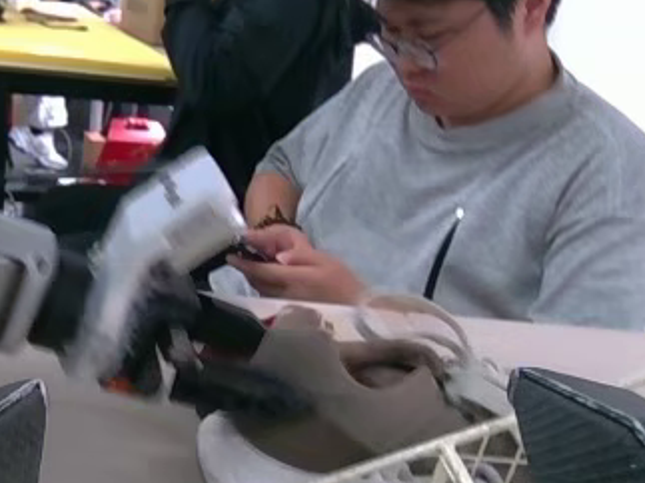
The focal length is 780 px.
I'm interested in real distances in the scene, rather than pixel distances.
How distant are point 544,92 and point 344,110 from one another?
25.1cm

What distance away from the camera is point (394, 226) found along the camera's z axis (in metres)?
0.954

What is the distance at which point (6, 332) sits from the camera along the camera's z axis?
1.112 feet

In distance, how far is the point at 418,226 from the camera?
0.937m

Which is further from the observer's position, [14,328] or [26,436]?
[14,328]

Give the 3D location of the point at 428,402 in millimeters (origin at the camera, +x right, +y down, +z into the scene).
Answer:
(50, 79, 389)

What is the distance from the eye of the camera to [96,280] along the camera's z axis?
35.3 centimetres

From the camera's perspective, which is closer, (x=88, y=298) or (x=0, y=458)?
(x=0, y=458)

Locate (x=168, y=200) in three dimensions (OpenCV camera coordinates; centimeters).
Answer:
(-7.2, -1.9, 36.3)

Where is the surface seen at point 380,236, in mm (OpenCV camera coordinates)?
(64, -3, 961)

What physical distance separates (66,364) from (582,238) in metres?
0.646

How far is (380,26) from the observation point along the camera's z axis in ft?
2.820

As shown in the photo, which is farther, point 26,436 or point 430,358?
point 430,358

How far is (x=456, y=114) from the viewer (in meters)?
0.905

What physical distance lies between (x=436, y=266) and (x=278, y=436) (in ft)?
1.793

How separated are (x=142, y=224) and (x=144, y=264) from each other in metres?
0.020

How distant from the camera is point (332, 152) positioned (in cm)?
103.4

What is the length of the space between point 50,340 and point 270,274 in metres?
0.468

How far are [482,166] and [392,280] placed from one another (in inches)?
6.30

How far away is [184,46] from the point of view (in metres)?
1.249

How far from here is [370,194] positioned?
981 millimetres

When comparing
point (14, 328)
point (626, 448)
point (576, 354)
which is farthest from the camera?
point (576, 354)

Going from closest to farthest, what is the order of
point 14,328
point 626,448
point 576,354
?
point 626,448
point 14,328
point 576,354
